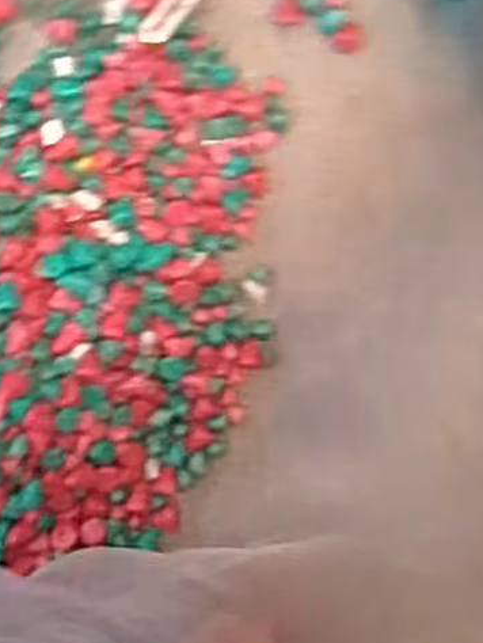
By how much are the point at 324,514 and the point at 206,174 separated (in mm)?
194

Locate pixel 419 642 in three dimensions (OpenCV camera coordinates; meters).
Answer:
(0.097, 0.173, 0.569)

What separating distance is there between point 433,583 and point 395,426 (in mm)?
89

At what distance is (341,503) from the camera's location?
1.819 feet

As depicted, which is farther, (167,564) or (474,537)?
(474,537)

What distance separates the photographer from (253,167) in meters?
0.52

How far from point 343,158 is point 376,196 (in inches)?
1.08

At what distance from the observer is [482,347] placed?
1.824 ft

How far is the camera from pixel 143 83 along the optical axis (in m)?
0.50

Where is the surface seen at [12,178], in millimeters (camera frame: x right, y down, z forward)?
(-115, -72, 490)

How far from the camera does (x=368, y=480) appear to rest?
0.56m

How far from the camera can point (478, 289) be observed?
1.811 feet

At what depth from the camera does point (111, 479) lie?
1.744ft

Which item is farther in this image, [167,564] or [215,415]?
[215,415]

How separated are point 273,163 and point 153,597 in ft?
0.76

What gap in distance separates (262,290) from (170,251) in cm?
5.6

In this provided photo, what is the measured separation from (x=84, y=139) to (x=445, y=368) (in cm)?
23.2

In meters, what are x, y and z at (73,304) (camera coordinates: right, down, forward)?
(-0.086, -0.009, 0.509)

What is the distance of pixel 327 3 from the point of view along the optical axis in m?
0.52

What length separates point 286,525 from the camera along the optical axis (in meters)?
0.55

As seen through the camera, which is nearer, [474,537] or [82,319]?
[82,319]
